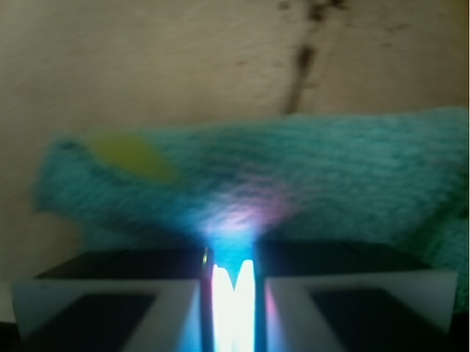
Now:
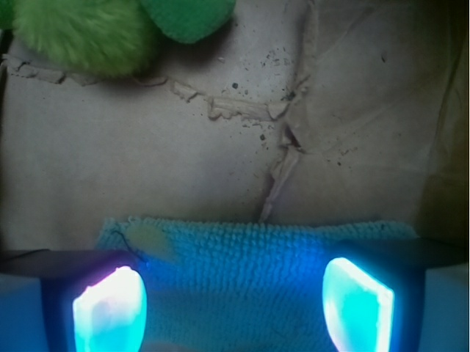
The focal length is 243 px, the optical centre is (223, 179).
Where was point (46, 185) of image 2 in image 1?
out of view
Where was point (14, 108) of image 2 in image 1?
out of view
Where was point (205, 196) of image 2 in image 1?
[206, 98]
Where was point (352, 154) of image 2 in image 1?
[401, 32]
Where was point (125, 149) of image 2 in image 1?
[76, 34]
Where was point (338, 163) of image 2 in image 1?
[385, 45]
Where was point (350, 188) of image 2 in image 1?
[402, 78]
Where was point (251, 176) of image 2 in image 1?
[271, 65]
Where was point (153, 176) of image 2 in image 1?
[123, 72]
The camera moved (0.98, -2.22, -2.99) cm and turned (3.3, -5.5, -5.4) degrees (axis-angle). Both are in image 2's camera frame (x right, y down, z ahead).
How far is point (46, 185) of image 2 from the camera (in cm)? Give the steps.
Same point in image 1: out of view, so can't triangulate
Estimated depth ≈ 8.6 cm
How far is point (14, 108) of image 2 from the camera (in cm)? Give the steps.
Same point in image 1: out of view, so can't triangulate
Estimated depth ≈ 8.3 cm
